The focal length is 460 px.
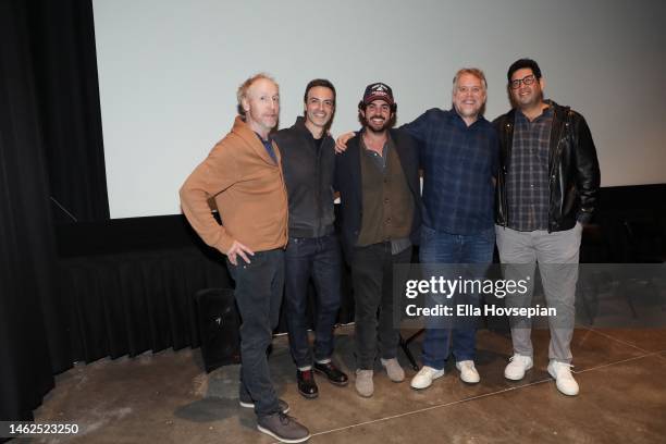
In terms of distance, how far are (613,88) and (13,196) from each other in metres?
4.97

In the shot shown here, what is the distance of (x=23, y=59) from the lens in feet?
8.86

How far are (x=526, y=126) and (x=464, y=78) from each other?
1.56ft

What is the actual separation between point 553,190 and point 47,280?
307 cm

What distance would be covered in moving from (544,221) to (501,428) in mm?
1138

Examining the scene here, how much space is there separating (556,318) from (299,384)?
158 centimetres

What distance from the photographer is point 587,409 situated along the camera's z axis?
8.20ft

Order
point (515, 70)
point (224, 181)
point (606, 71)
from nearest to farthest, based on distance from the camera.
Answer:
point (224, 181) < point (515, 70) < point (606, 71)

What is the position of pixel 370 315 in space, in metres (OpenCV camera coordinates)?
(0.22, 0.54, 2.66)

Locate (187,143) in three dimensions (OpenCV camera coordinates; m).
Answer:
(-1.03, -0.56, 3.27)

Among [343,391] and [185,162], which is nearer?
[343,391]

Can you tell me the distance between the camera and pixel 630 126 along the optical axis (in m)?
4.55

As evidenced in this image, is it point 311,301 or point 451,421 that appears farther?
point 311,301

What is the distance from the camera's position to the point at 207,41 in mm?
3184

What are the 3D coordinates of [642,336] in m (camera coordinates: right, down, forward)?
(2.29, 0.85, 3.42)

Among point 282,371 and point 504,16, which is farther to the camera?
point 504,16

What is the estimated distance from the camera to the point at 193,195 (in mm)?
2068

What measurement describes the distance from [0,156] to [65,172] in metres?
0.66

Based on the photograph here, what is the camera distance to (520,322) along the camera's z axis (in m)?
2.86

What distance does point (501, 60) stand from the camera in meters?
3.96

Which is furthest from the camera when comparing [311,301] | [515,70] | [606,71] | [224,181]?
[606,71]

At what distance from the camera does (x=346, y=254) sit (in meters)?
2.69

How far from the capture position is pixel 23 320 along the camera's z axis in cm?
255
